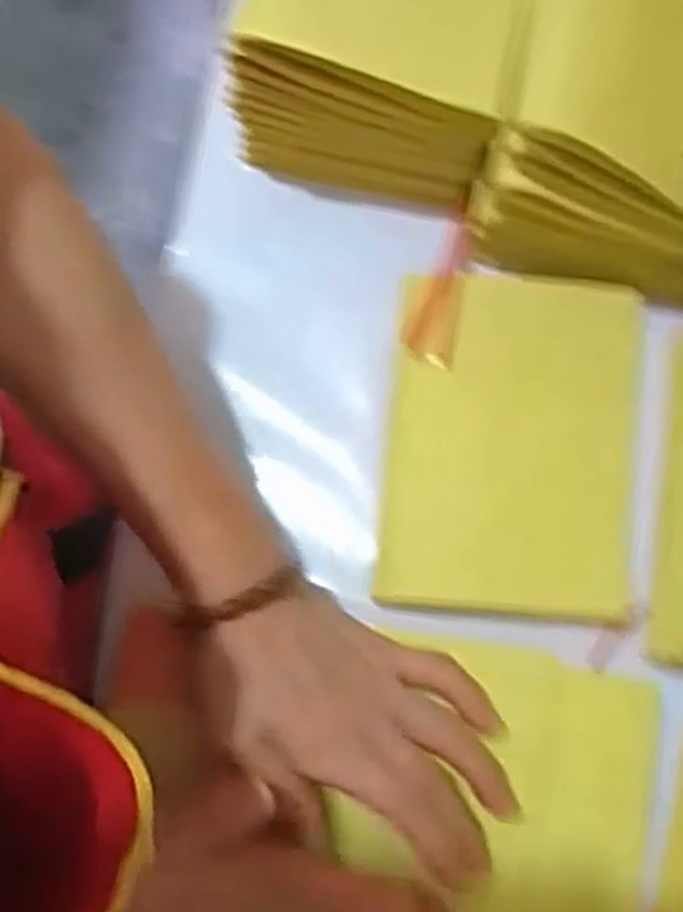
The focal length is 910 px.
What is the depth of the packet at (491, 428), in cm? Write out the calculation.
Edges: (510, 274), (510, 617)
True size ≈ 15.8 cm
Size in pixels = 617 - 274 = 343 px
Distance from the camera = focal length · true size / size in pixels = 910 · 15.8 / 343 = 41.9 cm
